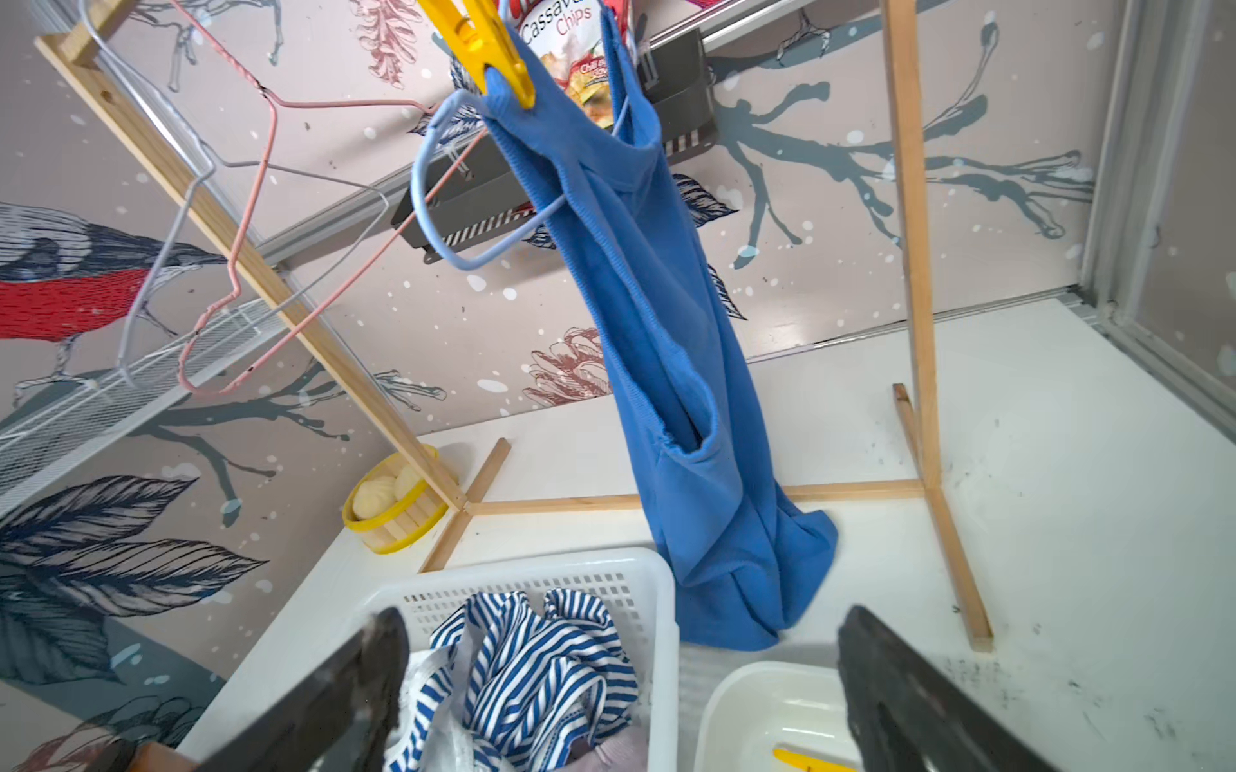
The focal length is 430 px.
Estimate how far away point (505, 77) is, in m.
0.17
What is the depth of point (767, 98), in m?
0.55
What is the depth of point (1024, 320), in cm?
53.8
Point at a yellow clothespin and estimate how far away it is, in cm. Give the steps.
Pixel: (474, 33)
Opposite edges: (462, 63), (507, 31)
Apparent size = √((507 − 462)² + (63 − 31)²) = 55 px
Real size ≈ 2.0 cm
Distance = focal length × real size ÷ apparent size = 430 × 2.0 ÷ 55 = 15.6 cm
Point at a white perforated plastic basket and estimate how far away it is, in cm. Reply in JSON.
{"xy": [628, 577], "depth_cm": 37.0}
